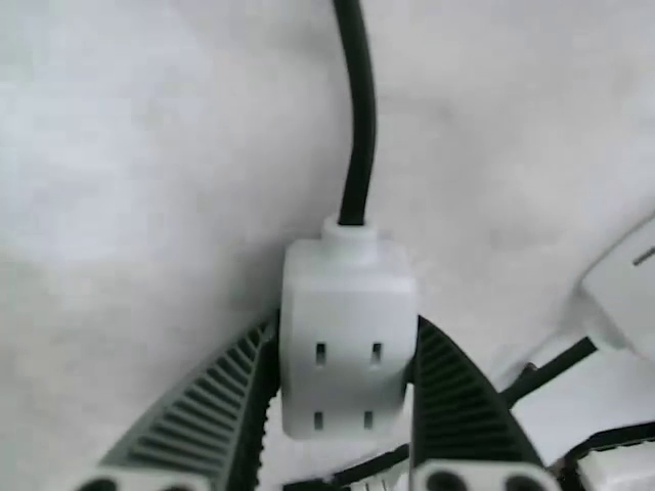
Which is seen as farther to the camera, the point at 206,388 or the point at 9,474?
the point at 9,474

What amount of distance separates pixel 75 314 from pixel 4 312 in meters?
0.014

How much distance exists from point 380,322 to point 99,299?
2.43 inches

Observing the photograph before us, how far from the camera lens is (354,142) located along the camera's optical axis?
0.085m

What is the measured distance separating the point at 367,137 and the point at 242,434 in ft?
0.194

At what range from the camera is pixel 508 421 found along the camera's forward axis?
87 mm

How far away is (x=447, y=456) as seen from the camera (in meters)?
0.080

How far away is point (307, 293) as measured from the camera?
92 millimetres

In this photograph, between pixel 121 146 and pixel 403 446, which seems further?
pixel 403 446

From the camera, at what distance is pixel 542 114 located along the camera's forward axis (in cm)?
9.5

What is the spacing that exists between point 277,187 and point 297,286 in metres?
0.020

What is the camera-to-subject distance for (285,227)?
0.328ft

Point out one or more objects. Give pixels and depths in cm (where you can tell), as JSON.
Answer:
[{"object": "black cord", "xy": [357, 123]}, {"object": "white outlet socket", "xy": [347, 297], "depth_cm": 9.2}]

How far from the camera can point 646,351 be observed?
11.7cm

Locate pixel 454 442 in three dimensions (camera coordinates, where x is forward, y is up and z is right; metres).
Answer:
(0.083, -0.035, 0.023)

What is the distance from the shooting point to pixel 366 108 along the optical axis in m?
0.081

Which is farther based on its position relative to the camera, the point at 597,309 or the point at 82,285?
the point at 597,309

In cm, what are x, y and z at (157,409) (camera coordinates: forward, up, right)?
(8.8, -3.1, -3.2)
